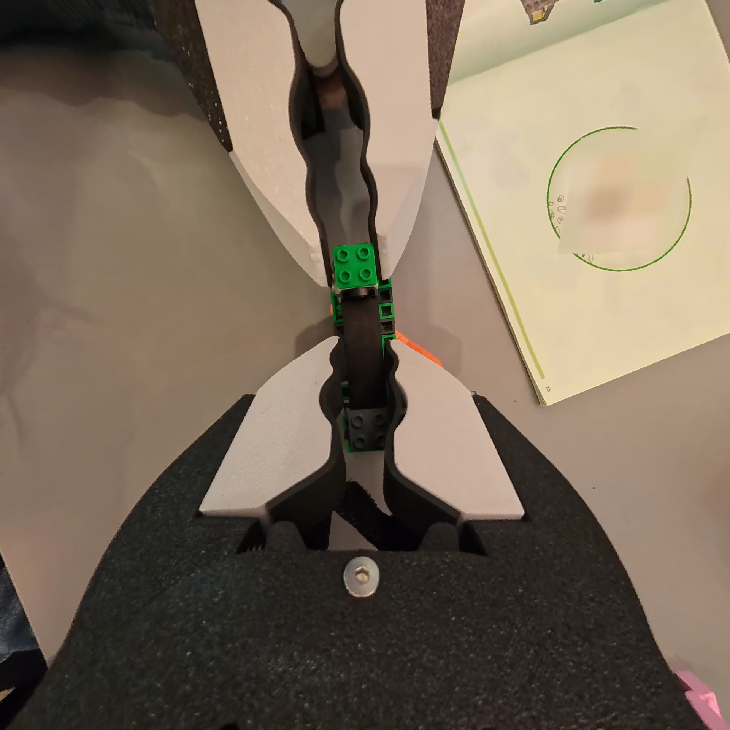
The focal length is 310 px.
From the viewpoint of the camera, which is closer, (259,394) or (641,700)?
(641,700)

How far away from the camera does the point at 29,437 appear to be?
0.593 ft

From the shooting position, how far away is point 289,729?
0.04 metres

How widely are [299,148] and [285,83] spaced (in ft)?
0.06

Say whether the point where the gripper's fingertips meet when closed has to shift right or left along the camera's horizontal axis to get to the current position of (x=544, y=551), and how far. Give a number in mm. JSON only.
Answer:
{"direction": "right", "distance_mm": 33}

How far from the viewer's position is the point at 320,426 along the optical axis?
8.3cm

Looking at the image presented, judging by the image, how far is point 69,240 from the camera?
7.20 inches

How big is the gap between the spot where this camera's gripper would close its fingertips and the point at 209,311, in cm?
10.3

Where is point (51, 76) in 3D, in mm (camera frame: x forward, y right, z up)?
(184, -188, 173)

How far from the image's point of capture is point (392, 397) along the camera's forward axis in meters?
0.10

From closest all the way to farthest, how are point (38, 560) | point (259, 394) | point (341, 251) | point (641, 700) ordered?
1. point (641, 700)
2. point (259, 394)
3. point (341, 251)
4. point (38, 560)

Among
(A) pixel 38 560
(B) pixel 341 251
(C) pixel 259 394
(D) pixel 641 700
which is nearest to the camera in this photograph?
(D) pixel 641 700

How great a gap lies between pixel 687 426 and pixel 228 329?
0.28 meters

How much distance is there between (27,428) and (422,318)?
24.3cm

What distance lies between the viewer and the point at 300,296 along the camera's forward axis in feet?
0.60

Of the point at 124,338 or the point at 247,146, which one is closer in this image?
the point at 247,146

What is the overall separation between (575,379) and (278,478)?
0.593 ft

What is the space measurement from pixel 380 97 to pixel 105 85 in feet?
0.65

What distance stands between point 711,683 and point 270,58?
37.0 cm

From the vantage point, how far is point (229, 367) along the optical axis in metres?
0.18

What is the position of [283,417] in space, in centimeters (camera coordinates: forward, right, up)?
(8.5, -2.3, -1.5)

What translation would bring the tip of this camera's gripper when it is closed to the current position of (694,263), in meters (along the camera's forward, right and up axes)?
(0.037, 0.193, 0.050)

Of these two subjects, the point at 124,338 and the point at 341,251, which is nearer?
the point at 341,251

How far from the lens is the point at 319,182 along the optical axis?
0.18 meters

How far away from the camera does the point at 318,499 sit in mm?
69

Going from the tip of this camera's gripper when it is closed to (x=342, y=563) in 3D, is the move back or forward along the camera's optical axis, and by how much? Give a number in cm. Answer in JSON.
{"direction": "back", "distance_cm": 9.2}

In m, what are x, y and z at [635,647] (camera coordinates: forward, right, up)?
(0.045, 0.040, -0.042)
